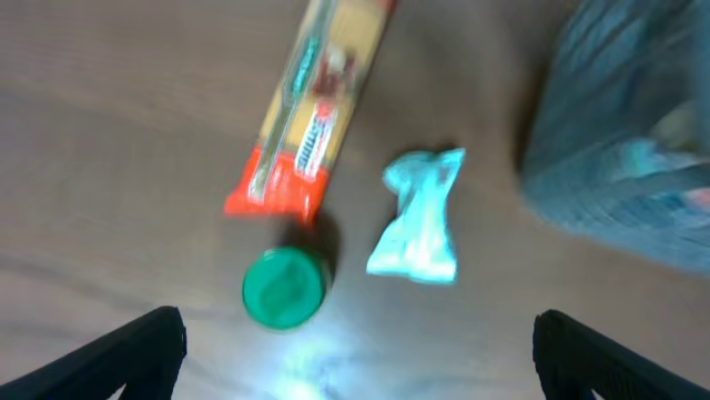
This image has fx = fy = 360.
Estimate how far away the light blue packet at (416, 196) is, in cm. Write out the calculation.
True span ≈ 12.6 cm
Endpoints: (410, 278), (420, 152)
Apparent span = √((420 - 410)² + (278 - 152)²) = 126 px
Distance from the camera = focal length · true span / apparent span = 360 · 12.6 / 126 = 36.0 cm
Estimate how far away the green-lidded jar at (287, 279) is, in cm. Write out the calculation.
True span ≈ 6.6 cm
Endpoints: (267, 327), (300, 250)
Apparent span = √((300 - 267)² + (327 - 250)²) = 84 px
Distance from the camera = focal length · true span / apparent span = 360 · 6.6 / 84 = 28.3 cm
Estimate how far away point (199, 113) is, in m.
0.398
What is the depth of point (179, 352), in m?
0.095
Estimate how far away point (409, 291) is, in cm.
36.9
